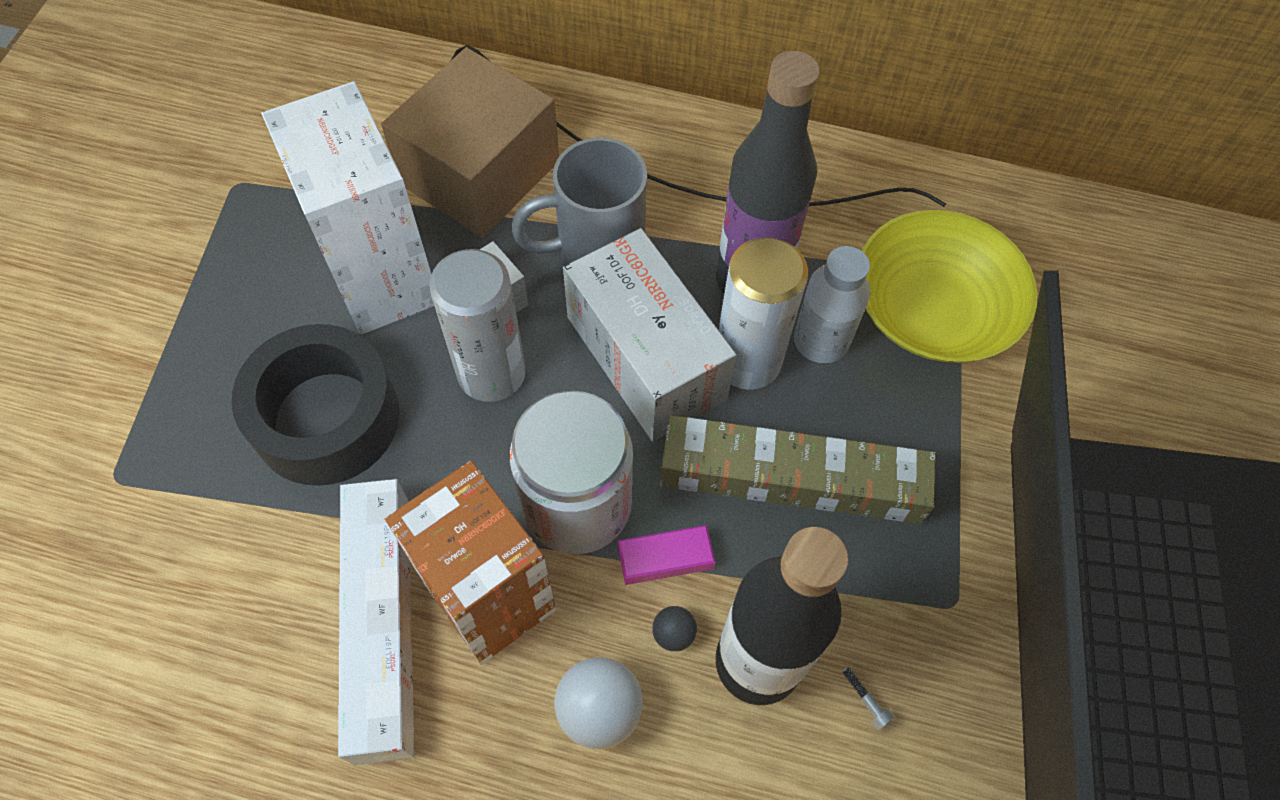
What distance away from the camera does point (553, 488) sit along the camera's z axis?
629mm

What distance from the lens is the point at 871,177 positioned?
34.81 inches

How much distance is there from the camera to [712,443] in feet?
2.386

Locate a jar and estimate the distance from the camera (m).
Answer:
(573, 471), 0.634 m

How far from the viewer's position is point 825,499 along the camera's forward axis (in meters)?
0.726

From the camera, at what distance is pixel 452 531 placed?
602 mm

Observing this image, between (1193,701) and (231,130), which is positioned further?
(231,130)

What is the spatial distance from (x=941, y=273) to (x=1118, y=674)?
33.4 cm

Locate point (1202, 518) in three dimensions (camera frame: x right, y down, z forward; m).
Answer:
(0.406, 0.086, 0.734)

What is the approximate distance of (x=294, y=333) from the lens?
2.459 ft

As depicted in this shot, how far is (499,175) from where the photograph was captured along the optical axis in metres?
0.812

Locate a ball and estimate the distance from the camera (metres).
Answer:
(674,628), 0.675 metres

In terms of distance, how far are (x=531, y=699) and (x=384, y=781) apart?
4.18 inches

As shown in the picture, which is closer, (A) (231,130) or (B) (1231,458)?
(B) (1231,458)

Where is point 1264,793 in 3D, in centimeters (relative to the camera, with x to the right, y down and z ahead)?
(40.1, 25.2, 65.2)

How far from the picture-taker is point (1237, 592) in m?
0.711

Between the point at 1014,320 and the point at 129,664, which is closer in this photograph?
the point at 129,664

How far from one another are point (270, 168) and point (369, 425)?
0.984 feet

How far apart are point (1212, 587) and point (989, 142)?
610 millimetres
